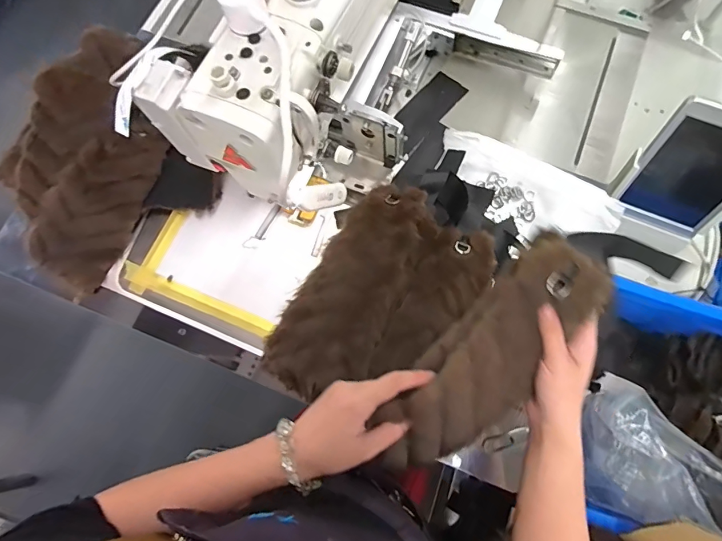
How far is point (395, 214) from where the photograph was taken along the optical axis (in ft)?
1.649

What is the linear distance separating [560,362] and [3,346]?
74.56 inches

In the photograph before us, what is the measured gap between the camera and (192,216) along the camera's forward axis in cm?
63.4

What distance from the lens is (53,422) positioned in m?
1.549

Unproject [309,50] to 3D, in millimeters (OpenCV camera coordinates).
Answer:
(-48, -210, 406)

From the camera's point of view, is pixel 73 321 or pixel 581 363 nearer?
pixel 581 363

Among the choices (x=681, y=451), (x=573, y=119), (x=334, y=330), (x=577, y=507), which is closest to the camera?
(x=577, y=507)

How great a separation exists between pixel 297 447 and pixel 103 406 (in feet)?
5.121

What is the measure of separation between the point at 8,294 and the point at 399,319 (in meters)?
1.662

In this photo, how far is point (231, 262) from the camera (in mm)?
628

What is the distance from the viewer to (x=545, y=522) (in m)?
0.361

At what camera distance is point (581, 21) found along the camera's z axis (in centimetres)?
69.7

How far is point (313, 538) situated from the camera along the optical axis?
0.301m

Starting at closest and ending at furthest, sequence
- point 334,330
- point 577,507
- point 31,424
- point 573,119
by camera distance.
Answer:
point 577,507 < point 334,330 < point 573,119 < point 31,424

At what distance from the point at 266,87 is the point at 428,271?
0.860 feet

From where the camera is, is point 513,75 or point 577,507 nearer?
point 577,507

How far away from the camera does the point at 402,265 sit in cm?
49.3

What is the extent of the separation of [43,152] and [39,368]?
1315 mm

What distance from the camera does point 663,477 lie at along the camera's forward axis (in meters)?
0.486

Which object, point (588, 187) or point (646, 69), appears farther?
point (646, 69)

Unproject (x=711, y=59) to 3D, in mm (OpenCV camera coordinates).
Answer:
(683, -411, 771)

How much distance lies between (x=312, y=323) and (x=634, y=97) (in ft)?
2.524

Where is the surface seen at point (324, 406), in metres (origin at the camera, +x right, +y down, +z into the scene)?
(-0.033, 0.124, 0.388)
